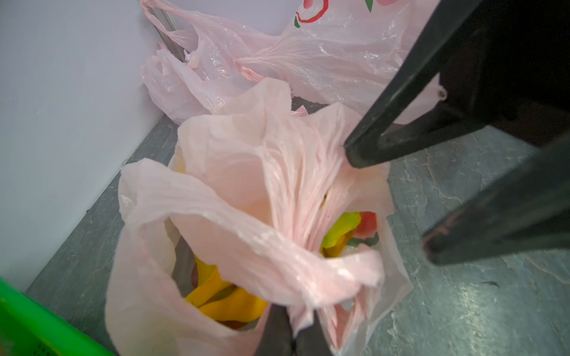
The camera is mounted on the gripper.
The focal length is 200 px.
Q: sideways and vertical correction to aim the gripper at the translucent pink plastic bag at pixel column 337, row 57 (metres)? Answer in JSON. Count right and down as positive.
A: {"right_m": 0.073, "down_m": -0.101}
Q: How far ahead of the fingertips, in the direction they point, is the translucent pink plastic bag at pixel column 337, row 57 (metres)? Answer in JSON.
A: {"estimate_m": 0.272}
